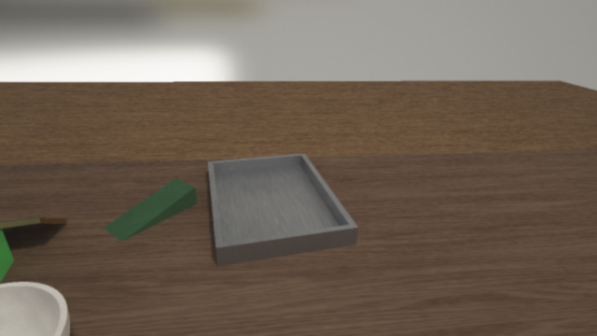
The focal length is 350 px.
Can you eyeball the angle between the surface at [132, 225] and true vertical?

approximately 77 deg

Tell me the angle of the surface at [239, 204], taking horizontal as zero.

approximately 0 deg

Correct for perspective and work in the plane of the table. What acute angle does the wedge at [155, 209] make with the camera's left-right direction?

approximately 54 deg

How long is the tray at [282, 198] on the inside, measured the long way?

approximately 20.9 centimeters

